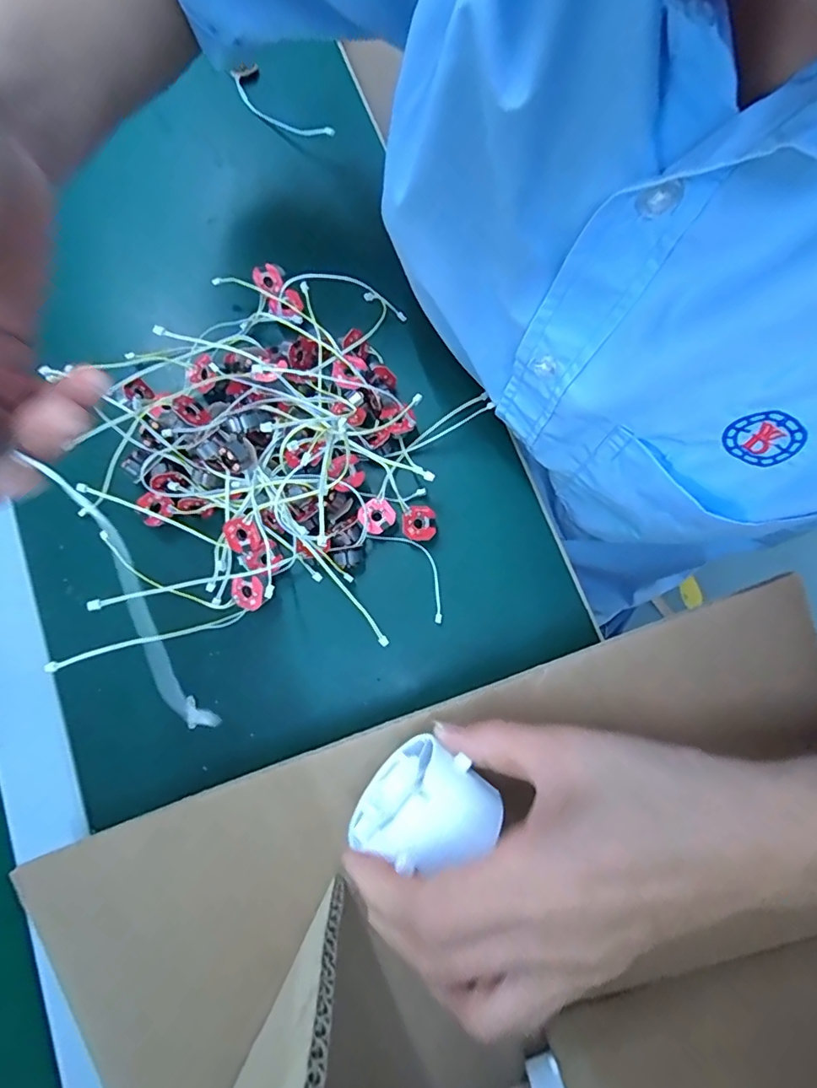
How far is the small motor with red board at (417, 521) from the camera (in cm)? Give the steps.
Edges: (419, 504), (419, 543)
Physical size ≈ 2.2 cm
Size in pixels = 543 - 504 = 39 px
Focal length ≈ 520 px
Depth = focal length · physical size / size in pixels = 520 · 2.2 / 39 = 29.3 cm
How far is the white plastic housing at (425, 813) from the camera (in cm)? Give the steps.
Edges: (468, 758), (394, 870)
Physical size ≈ 5.0 cm
Size in pixels = √((468 - 394)² + (870 - 758)²) = 134 px
Depth = focal length · physical size / size in pixels = 520 · 5.0 / 134 = 19.4 cm
